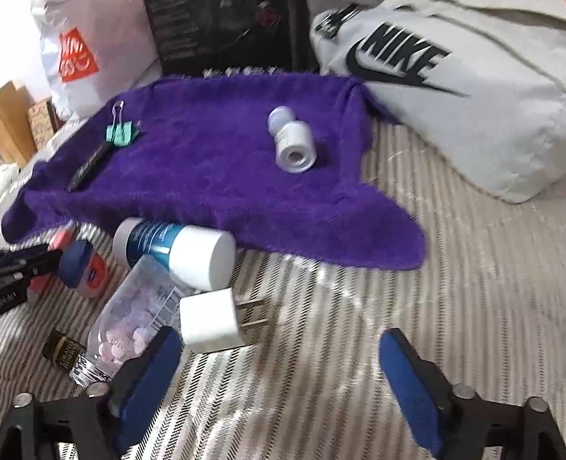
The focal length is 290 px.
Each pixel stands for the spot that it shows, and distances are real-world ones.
What distance is there between the spot at (188, 295) and the spot at (119, 96)? No need to be exact. Tell me briefly.

Just about 34 centimetres.

Pick the nearer of the spot at (498, 306) and the spot at (117, 131). Tell me briefly.

The spot at (498, 306) is closest.

Along the viewing direction, how far away is the spot at (355, 77)? No need to be exact. Tell me briefly.

It's roughly 27 centimetres from the lens.

Next: depth of the spot at (119, 96) minus depth of the spot at (188, 295). No need to be exact. Tell me briefly.

About 18 centimetres.

Which one is deeper in the image, the spot at (95, 308) or the spot at (234, 458)? Tell me briefly.

The spot at (95, 308) is the more distant one.

